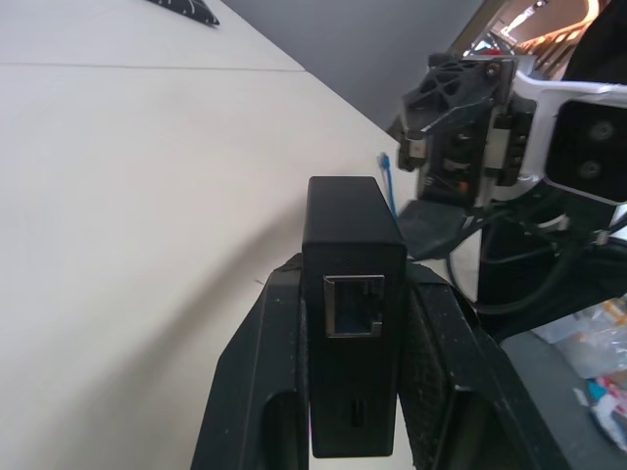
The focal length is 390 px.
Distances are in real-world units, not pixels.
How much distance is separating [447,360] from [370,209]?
0.040 metres

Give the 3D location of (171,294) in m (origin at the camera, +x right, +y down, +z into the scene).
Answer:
(-0.072, 0.029, 0.201)

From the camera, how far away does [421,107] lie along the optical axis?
0.151 m

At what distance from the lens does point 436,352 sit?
0.063m

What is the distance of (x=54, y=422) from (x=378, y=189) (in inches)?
5.25

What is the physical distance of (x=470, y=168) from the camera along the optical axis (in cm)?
17.9

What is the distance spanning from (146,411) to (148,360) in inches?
0.86

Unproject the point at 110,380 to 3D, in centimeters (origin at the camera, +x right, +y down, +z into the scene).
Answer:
(-8.0, 5.6, 15.5)

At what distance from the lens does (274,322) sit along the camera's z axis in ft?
0.221

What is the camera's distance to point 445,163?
7.16 inches

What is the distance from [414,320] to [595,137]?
134 mm

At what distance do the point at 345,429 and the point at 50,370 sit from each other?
12.1 centimetres

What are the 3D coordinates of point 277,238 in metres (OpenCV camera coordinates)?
(-0.026, 0.001, 0.285)

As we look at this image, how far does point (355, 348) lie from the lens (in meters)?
0.079

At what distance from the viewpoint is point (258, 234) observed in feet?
0.904

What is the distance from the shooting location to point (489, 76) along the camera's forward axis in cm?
16.1

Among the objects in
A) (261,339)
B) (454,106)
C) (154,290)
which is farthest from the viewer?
(154,290)

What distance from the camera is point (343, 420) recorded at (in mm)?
84

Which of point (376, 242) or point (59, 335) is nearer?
point (376, 242)

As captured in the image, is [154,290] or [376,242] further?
[154,290]

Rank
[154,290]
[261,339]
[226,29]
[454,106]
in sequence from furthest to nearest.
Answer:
[226,29] > [154,290] > [454,106] > [261,339]

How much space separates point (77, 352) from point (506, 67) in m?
0.205
